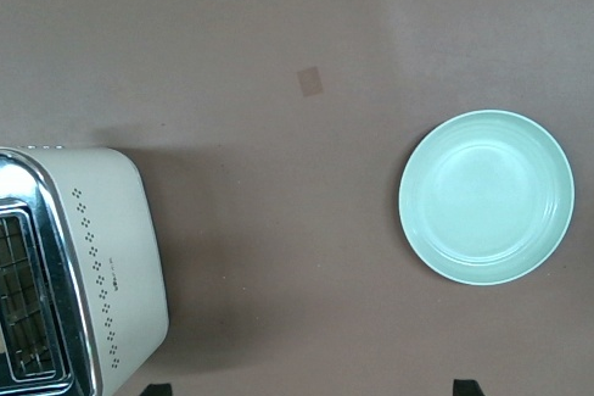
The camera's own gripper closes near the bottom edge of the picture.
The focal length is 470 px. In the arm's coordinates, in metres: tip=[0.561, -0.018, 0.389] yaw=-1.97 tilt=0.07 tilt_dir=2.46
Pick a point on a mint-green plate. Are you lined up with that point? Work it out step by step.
Mint-green plate: pixel (486, 190)
Going straight down, the gripper lands at: (343, 215)
Gap right in the picture: about 0.167 m
Gap up in the picture: about 0.026 m
Picture right, in the arm's axes = (cos(yaw), sin(yaw)) = (cos(-1.97), sin(-1.97)) = (-0.389, -0.921)
Picture up, in the arm's axes = (-sin(yaw), cos(yaw)) = (0.921, -0.389)
Move = gap right * picture right + gap up * picture up = 0.167 * (-0.389, -0.921) + 0.026 * (0.921, -0.389) = (-0.041, -0.164) m
Target = tip + move = (0.561, -0.018) + (-0.041, -0.164) = (0.520, -0.182) m
Length of the move = sqrt((-0.041)^2 + (-0.164)^2) = 0.169 m
Lined up (within 0.02 m)? 0.169 >= 0.02, so no
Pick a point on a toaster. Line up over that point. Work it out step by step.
Toaster: pixel (59, 296)
Going straight down, the gripper lands at: (343, 215)
Gap right in the picture: about -0.230 m
Gap up in the picture: about -0.034 m
Picture right, in the arm's axes = (cos(yaw), sin(yaw)) = (cos(-1.97), sin(-1.97)) = (-0.389, -0.921)
Picture up, in the arm's axes = (-sin(yaw), cos(yaw)) = (0.921, -0.389)
Move = gap right * picture right + gap up * picture up = -0.230 * (-0.389, -0.921) + (-0.034) * (0.921, -0.389) = (0.058, 0.225) m
Target = tip + move = (0.561, -0.018) + (0.058, 0.225) = (0.619, 0.207) m
Length of the move = sqrt(0.058^2 + 0.225^2) = 0.232 m
Lined up to begin with (within 0.02 m)? 0.232 >= 0.02, so no
